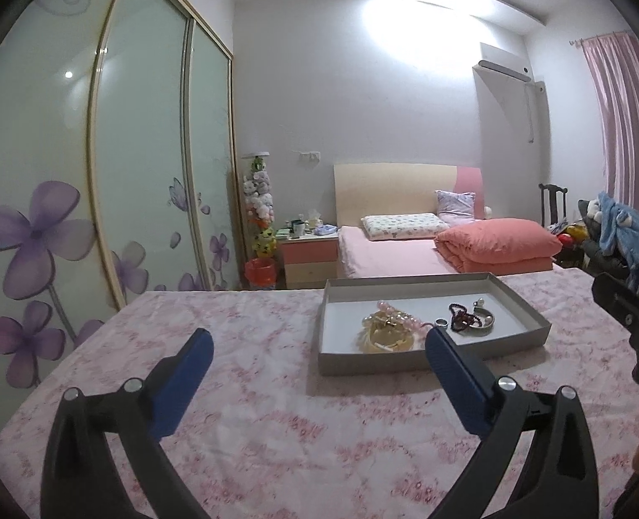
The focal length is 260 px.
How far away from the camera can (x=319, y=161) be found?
2191 millimetres

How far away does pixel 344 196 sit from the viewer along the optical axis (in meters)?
2.214

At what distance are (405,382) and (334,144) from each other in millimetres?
2220

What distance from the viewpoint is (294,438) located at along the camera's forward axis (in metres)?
0.196

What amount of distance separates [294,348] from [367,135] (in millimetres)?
2214

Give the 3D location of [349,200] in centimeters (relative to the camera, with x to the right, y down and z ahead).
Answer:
(26.0, -51.6, 222.2)

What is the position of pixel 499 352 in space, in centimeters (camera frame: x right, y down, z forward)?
(22.8, 11.8, 25.4)

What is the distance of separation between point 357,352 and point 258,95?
2422mm

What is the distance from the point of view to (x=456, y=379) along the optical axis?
75mm

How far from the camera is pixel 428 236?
6.038ft

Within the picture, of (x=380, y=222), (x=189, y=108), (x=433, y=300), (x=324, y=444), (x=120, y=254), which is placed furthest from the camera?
(x=380, y=222)

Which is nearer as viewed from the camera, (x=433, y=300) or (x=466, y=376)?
(x=466, y=376)

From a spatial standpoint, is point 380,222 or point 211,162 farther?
point 380,222

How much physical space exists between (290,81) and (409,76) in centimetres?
113.5

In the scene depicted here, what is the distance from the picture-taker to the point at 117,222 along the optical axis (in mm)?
806

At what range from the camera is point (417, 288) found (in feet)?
1.468

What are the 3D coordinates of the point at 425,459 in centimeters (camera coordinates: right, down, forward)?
(9.1, 17.1, 15.8)

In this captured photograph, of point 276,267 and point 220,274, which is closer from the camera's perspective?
point 220,274

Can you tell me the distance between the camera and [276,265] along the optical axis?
2.192 m

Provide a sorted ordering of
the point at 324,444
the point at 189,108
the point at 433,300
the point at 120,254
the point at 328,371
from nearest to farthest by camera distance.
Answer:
the point at 324,444, the point at 328,371, the point at 433,300, the point at 120,254, the point at 189,108

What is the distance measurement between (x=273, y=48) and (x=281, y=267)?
2136 millimetres

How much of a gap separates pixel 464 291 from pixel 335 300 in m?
0.249

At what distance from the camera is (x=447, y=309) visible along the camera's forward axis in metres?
0.389
